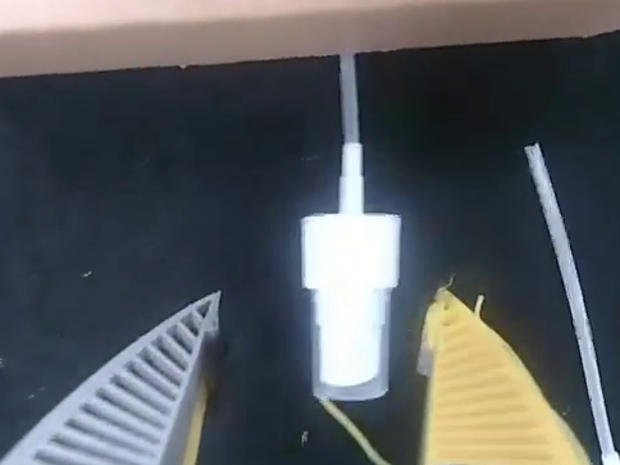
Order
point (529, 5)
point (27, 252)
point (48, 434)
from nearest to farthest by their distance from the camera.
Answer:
point (48, 434)
point (529, 5)
point (27, 252)

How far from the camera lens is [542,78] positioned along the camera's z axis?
0.166m

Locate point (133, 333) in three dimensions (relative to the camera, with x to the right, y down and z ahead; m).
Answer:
(-0.046, 0.027, 0.152)

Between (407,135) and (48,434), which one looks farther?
(407,135)

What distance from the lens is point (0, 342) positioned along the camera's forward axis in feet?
0.478

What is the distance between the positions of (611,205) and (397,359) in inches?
3.03

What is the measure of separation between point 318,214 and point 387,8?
0.063 m

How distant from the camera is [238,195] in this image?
0.153 meters

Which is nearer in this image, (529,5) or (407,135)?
(529,5)

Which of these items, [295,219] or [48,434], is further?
[295,219]

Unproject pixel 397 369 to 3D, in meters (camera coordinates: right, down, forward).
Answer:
(0.025, 0.039, 0.166)

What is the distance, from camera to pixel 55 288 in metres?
0.147

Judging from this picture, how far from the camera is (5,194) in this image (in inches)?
5.62

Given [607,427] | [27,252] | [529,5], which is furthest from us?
[607,427]

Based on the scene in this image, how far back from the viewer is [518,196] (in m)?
0.168

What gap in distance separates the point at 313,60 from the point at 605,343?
0.119 m

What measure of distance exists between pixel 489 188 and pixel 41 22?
12.1 cm

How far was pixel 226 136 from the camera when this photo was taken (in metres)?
0.151

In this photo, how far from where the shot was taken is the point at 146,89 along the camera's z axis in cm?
14.7

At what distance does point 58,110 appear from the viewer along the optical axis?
14.3 centimetres

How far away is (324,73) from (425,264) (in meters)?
0.059

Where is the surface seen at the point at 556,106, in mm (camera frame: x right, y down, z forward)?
(70, -35, 167)

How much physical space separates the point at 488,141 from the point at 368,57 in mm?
41
